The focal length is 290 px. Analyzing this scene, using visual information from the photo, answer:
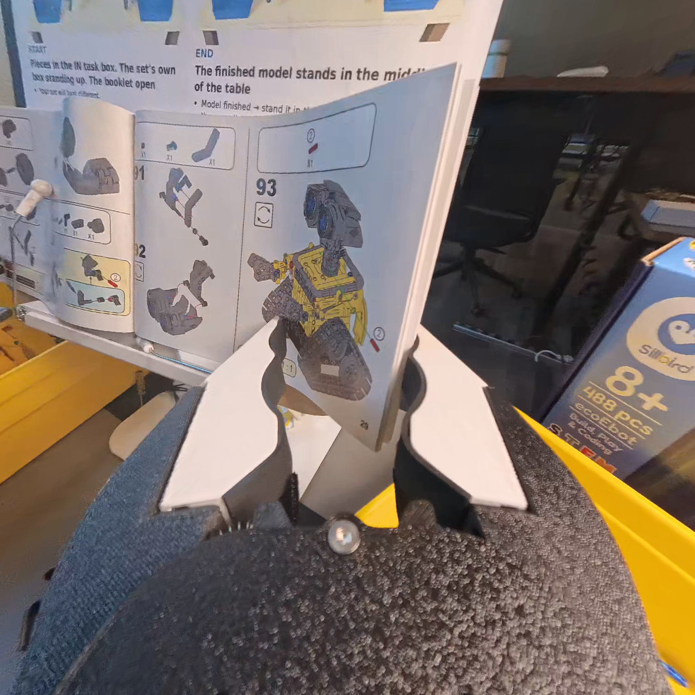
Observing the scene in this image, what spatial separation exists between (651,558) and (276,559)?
0.850 ft

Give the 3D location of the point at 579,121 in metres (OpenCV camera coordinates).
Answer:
(0.773, -0.755, 0.973)

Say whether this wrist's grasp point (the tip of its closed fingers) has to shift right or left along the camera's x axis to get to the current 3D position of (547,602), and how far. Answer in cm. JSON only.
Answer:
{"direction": "right", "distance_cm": 3.0}

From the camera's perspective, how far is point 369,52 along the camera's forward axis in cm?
11.5

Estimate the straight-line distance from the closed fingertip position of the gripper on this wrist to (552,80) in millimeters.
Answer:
1293

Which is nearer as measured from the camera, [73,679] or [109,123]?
[73,679]

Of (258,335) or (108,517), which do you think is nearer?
(108,517)

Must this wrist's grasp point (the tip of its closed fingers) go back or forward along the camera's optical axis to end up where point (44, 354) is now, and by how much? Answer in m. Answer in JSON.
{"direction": "forward", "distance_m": 0.120}

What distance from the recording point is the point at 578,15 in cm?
122.6

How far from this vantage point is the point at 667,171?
1.09 m

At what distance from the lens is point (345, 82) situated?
0.12 meters

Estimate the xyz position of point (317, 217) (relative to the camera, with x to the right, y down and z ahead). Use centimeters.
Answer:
(-1.3, -5.6, 12.6)

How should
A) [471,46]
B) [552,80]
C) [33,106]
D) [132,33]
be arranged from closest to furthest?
1. [471,46]
2. [132,33]
3. [33,106]
4. [552,80]

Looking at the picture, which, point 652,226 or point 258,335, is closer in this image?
point 258,335

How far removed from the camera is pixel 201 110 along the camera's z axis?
0.15m

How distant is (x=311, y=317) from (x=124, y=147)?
5.81 inches

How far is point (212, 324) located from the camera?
6.41 inches

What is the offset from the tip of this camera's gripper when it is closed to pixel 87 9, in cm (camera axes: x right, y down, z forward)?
(-14.2, -17.0, 0.6)

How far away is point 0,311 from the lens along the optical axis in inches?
11.54

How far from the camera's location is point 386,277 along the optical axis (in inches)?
4.22

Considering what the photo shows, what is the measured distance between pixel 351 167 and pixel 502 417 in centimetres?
10.1

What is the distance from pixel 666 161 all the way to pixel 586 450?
4.947 feet

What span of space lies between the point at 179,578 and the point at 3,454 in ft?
1.24

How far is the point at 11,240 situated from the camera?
228 mm

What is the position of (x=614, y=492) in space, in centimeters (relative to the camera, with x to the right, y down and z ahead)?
(17.1, 9.3, 18.7)

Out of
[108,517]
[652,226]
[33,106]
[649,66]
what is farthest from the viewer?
[649,66]
